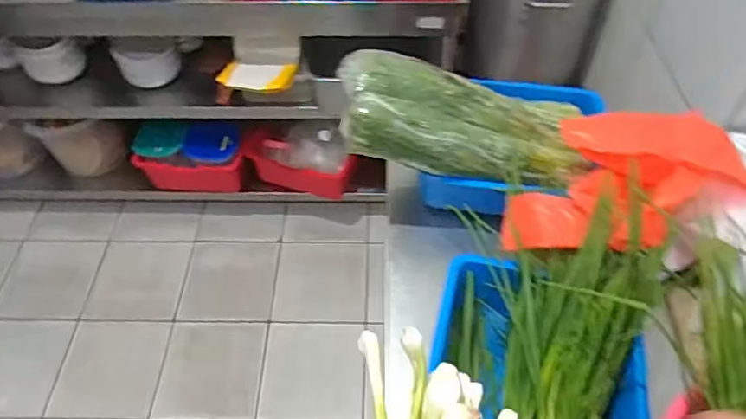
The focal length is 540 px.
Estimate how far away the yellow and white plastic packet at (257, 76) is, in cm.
141.9
